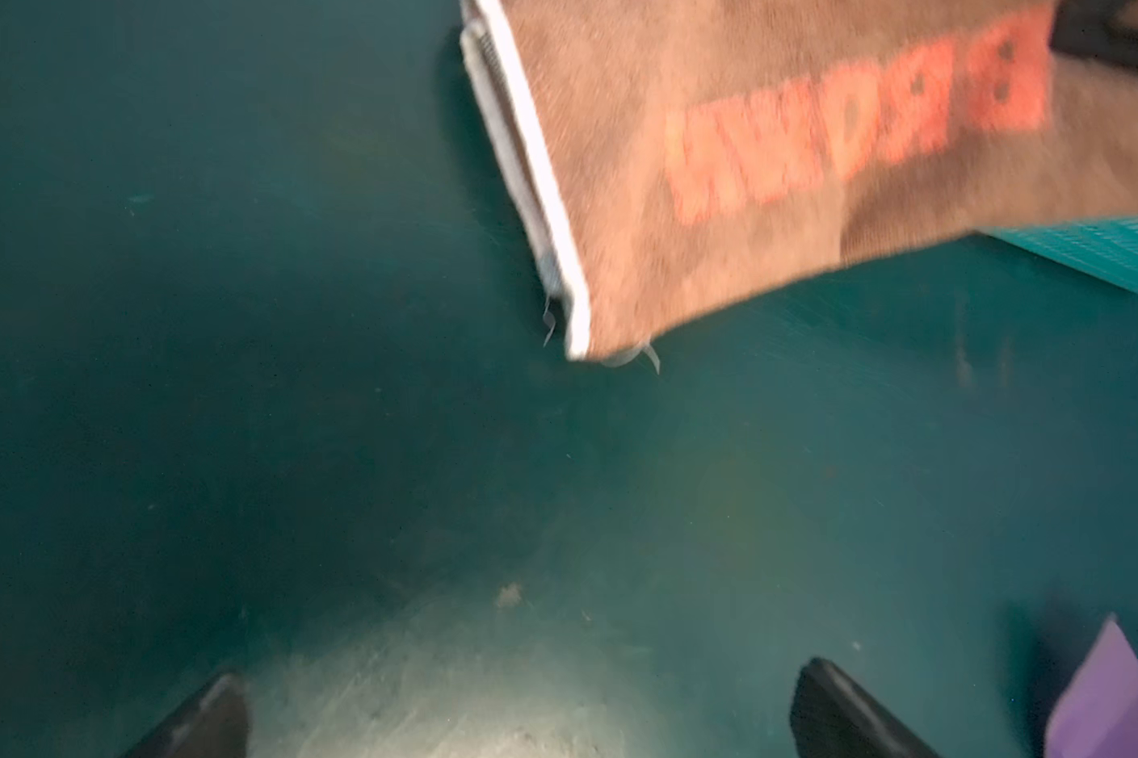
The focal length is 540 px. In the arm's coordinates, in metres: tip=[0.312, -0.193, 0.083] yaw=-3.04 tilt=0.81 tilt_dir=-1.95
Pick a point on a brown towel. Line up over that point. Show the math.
Brown towel: pixel (786, 37)
Spot straight below the gripper: (409, 604)
Gap right in the picture: about 0.109 m
Gap up in the picture: about 0.173 m
Picture right, in the arm's axes = (cos(yaw), sin(yaw)) = (cos(-3.04), sin(-3.04)) = (-0.995, -0.101)
Picture up, in the arm's axes = (-sin(yaw), cos(yaw)) = (0.101, -0.995)
Move = gap right * picture right + gap up * picture up = 0.109 * (-0.995, -0.101) + 0.173 * (0.101, -0.995) = (-0.091, -0.183) m
Target = tip + move = (0.312, -0.193) + (-0.091, -0.183) = (0.221, -0.376) m
Distance to move = sqrt((-0.091)^2 + (-0.183)^2) = 0.204 m
Lined up before moving (within 0.02 m)? 0.204 >= 0.02, so no
